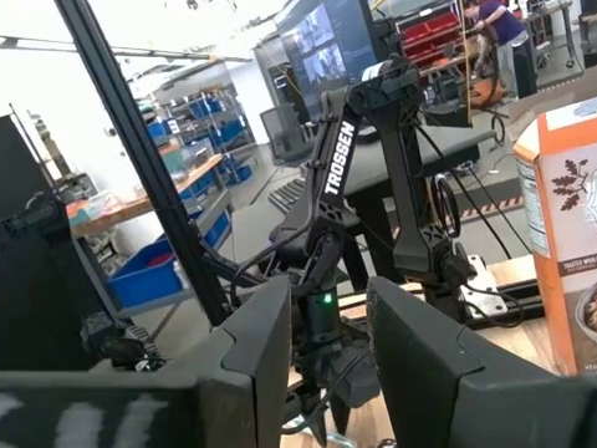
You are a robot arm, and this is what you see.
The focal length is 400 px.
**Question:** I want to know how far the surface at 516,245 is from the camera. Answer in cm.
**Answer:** 245.2 centimetres

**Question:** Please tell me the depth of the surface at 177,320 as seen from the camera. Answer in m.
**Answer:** 3.059 metres

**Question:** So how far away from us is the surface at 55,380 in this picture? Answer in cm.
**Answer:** 3.4 centimetres

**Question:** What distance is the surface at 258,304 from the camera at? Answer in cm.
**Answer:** 8.3 centimetres

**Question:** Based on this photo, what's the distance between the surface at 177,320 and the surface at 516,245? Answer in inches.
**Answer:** 95.6 inches

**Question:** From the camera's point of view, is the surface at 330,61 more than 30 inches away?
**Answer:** Yes

